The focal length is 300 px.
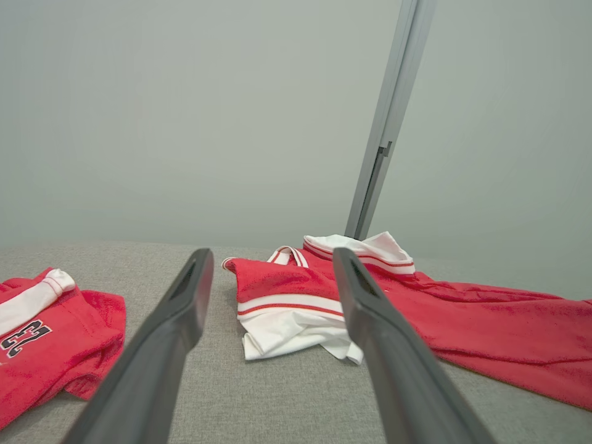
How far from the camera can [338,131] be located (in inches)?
25.09

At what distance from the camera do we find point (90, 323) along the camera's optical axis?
24.5 centimetres

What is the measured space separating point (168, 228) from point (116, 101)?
274mm

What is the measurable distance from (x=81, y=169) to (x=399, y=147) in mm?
666

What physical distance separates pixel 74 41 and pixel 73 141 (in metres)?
0.176

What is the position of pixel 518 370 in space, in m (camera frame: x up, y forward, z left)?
(-0.133, 0.280, -0.198)

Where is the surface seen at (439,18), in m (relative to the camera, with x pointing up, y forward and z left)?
(0.386, 0.573, -0.273)

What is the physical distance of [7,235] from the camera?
0.606 m

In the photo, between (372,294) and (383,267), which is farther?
(383,267)

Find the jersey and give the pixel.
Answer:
(502,327)

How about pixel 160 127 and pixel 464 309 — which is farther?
pixel 160 127

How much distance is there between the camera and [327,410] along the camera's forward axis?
0.226m

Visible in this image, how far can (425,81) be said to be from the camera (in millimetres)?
627

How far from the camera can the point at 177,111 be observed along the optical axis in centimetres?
56.1

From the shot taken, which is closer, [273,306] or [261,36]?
[273,306]

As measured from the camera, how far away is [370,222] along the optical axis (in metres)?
0.768

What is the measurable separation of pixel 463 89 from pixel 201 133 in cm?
54.5

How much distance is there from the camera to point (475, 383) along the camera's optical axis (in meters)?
0.269
